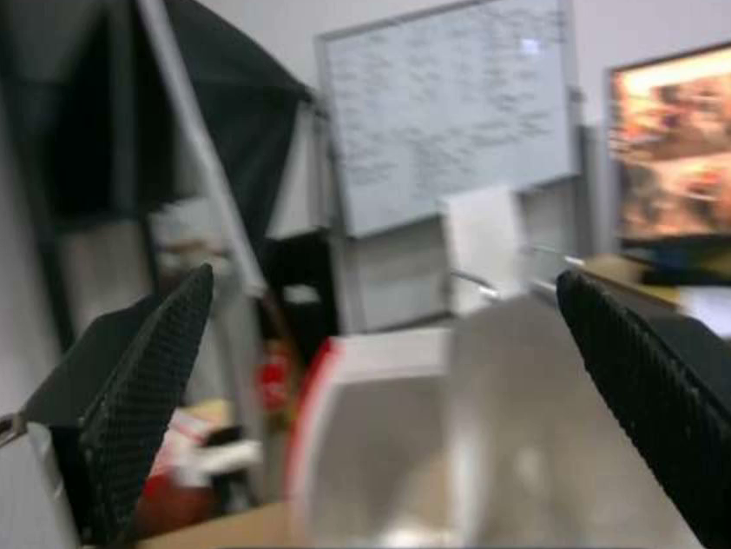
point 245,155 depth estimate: 113 cm
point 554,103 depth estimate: 246 cm
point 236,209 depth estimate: 112 cm
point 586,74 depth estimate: 254 cm
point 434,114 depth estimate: 234 cm
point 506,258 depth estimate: 214 cm
